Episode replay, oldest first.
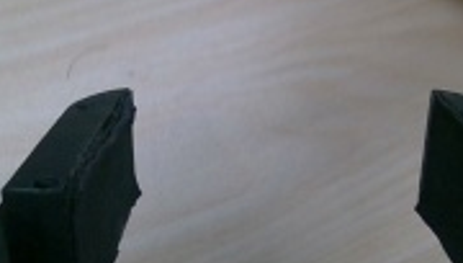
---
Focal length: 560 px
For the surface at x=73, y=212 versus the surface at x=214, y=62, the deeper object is the surface at x=214, y=62.
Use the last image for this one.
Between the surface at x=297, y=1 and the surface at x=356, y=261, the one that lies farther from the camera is the surface at x=297, y=1.
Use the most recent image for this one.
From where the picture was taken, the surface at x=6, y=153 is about 14.6 cm away.
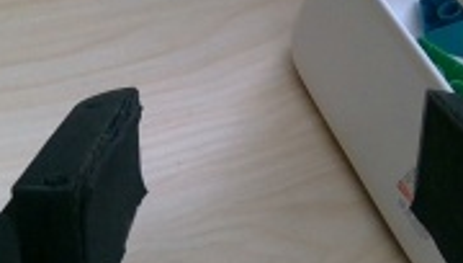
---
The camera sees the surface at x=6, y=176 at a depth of 22.9 cm.
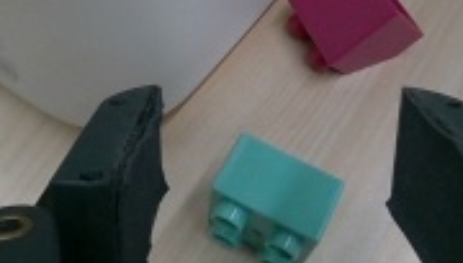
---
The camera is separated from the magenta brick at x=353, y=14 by 18.7 cm.
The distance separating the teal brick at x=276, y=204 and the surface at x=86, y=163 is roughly 7.6 cm.
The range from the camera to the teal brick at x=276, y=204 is 14.7 cm.
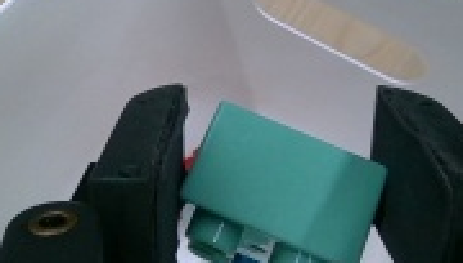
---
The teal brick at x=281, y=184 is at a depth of 9.0 cm.
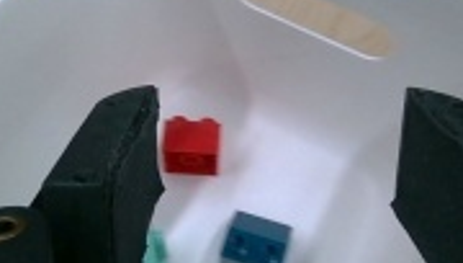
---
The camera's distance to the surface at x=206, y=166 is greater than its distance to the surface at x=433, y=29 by 8.9 cm.
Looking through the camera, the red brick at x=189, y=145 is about 31.4 cm away.
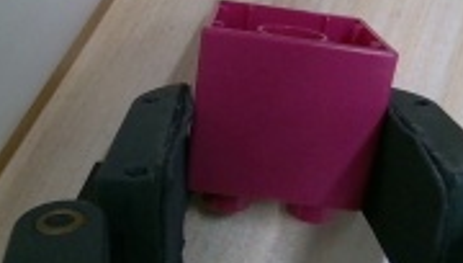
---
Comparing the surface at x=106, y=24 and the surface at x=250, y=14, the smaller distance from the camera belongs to the surface at x=250, y=14.
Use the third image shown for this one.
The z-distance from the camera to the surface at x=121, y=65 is 14.1 cm.
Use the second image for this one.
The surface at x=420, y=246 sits 23.0 cm from the camera.
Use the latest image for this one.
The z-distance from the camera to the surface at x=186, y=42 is 12.2 cm.
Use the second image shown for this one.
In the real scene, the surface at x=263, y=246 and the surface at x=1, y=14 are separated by 16.7 cm, point to point.
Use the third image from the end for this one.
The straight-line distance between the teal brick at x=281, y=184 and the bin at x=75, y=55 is 16.2 cm.
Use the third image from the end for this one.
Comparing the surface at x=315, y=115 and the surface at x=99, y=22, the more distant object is the surface at x=315, y=115.
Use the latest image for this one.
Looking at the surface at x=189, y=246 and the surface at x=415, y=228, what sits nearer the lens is the surface at x=415, y=228.
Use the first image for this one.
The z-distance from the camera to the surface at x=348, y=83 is 15.8 cm.
